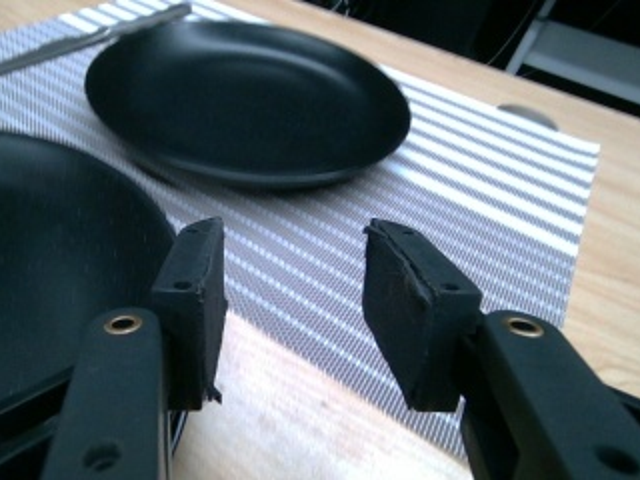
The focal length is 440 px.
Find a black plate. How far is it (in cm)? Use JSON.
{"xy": [243, 105], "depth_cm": 30.2}
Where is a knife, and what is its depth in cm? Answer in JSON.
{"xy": [55, 49], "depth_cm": 34.3}
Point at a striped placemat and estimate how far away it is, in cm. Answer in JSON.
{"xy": [485, 179], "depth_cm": 28.8}
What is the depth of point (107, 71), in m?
0.282
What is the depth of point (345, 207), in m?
0.251
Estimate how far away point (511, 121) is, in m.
0.350
